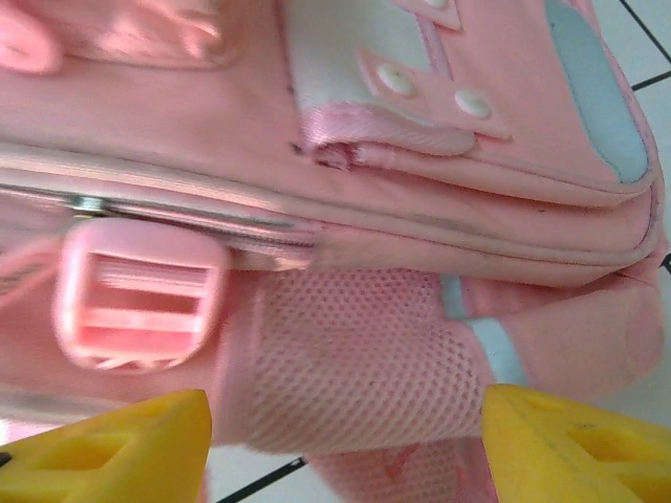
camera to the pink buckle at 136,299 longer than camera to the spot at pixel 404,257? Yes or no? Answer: No
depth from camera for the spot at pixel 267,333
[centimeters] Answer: About 11.8 centimeters
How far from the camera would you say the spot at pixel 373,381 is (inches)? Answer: About 4.7 inches
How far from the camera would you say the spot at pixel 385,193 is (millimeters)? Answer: About 119 millimeters
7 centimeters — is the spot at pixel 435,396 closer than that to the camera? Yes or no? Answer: No
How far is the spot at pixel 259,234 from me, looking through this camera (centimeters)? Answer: About 10.5 centimeters
